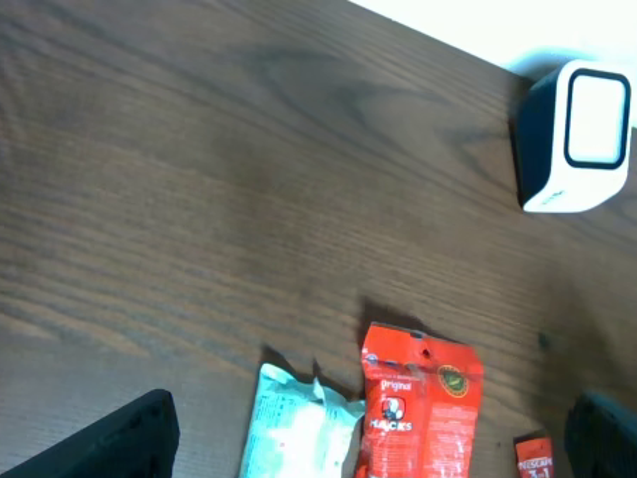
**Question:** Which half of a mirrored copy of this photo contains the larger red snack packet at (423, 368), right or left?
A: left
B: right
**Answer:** A: left

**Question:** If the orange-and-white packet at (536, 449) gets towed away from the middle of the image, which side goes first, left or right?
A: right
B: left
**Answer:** A: right

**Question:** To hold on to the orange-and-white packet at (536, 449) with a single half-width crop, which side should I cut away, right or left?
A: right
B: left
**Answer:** B: left

